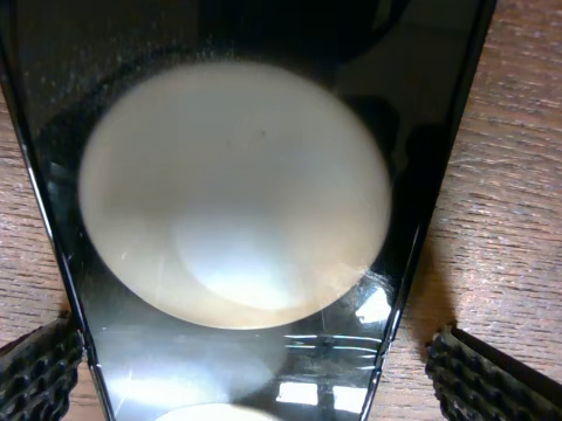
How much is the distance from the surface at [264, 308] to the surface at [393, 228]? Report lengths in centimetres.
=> Roughly 3.3 cm in a straight line.
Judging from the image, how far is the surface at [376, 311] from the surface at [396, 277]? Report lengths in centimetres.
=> The distance is about 1.0 cm.
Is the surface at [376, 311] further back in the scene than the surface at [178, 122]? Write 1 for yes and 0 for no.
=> 1
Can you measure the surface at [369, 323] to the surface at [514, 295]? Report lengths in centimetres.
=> I'd say 3.4 cm.
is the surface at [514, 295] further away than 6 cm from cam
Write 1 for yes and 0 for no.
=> 1
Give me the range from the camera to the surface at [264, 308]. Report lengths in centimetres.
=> Maybe 8.5 cm.
